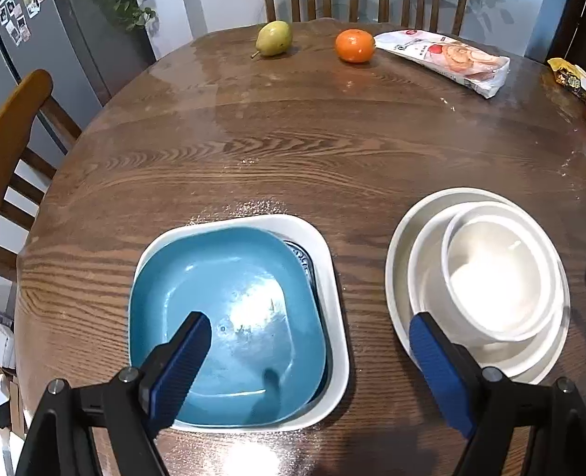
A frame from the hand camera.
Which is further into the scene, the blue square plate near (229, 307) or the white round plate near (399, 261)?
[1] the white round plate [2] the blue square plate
[2] the blue square plate
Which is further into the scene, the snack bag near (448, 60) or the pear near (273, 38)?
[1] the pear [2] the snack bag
[1] the pear
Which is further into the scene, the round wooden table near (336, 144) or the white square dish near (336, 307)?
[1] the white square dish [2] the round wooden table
[2] the round wooden table
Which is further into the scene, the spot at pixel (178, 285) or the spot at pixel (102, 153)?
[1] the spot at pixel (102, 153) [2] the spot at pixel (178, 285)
[1] the spot at pixel (102, 153)
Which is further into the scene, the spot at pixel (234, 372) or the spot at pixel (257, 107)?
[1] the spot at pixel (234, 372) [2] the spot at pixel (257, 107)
[2] the spot at pixel (257, 107)
